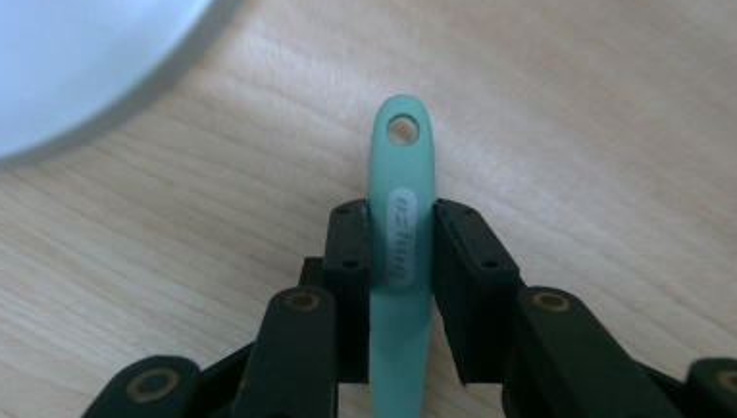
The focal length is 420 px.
[request] Which object, point (428, 216) or point (662, 156), has more distance to the camera?
[reply] point (662, 156)
[request] Which is closer to where the photo was taken from, the green handle at (401, 257) or point (76, 232)?
[reply] the green handle at (401, 257)
[request] In this picture, how far from the camera is point (122, 72) in millimetres? A rough figure will do.
[reply] 106 millimeters
[request] How far does point (158, 16) lie from the point of view of this shot in millimetres? A rough figure will do.
[reply] 106 millimeters
